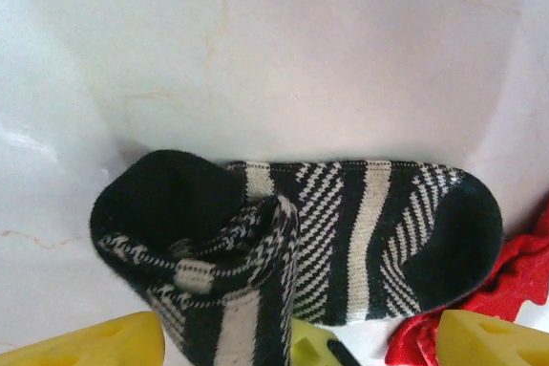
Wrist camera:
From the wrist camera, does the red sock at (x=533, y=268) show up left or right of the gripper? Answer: right
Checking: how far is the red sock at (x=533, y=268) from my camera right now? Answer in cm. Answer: 21.6
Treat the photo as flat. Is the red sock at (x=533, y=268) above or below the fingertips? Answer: above
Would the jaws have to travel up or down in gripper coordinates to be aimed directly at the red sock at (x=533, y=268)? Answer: down
